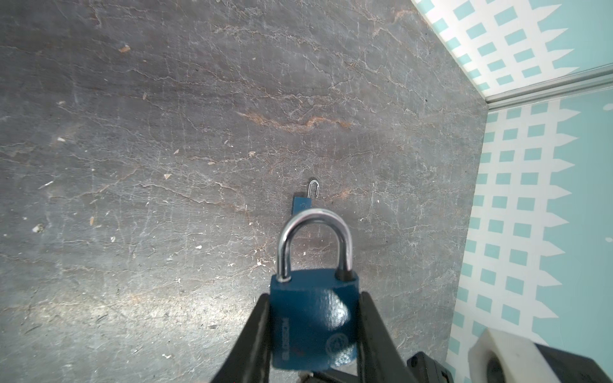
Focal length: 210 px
the surface at 478,60 distance from lens = 21 inches.
distance from camera to the blue padlock near 313,318 = 3 inches.
the surface at 224,28 observed depth = 9 inches.
the surface at 486,49 distance to camera = 20 inches.
the surface at 159,306/the surface at 381,131 farther from lens = The surface at 381,131.
